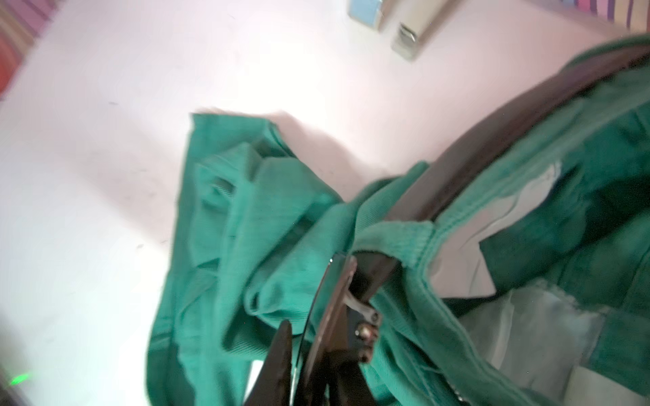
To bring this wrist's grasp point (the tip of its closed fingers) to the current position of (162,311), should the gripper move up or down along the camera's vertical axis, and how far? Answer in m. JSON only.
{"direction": "down", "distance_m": 0.069}

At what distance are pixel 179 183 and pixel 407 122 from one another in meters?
0.29

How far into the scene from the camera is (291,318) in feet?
0.59

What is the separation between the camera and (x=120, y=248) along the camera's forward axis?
293 mm

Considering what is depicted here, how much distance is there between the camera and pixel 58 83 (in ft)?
1.10

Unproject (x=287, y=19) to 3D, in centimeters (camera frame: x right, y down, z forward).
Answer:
(-3.4, -21.9, 29.1)

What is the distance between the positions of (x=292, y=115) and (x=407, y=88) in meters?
0.14

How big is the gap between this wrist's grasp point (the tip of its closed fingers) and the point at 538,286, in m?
0.21

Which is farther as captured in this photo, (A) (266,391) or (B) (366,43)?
(B) (366,43)

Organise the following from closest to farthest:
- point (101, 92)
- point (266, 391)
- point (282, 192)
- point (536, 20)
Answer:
1. point (266, 391)
2. point (282, 192)
3. point (536, 20)
4. point (101, 92)

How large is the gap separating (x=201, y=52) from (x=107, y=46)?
0.15 meters

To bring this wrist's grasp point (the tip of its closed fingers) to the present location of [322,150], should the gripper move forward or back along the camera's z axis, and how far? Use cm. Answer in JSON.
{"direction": "forward", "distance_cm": 17.3}

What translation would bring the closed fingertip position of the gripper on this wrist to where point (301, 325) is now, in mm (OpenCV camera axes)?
(-11, 39, 83)

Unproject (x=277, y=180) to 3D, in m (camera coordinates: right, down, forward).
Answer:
(-0.031, -0.018, 0.194)

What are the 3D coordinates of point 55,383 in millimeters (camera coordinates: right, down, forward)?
(-328, 214, 288)

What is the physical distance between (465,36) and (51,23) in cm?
59.2

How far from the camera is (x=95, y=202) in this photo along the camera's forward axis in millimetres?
306

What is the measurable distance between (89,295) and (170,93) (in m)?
0.27

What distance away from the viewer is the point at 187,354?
249mm

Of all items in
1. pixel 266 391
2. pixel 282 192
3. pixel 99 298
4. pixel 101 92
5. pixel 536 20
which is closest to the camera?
pixel 266 391

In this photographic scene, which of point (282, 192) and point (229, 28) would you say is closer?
point (282, 192)

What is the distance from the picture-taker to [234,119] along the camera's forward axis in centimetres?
27.8

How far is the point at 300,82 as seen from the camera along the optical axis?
280 mm

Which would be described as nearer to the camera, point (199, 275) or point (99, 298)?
point (199, 275)

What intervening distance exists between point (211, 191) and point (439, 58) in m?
0.29

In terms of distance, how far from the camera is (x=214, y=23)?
0.31m

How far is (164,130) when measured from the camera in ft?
0.99
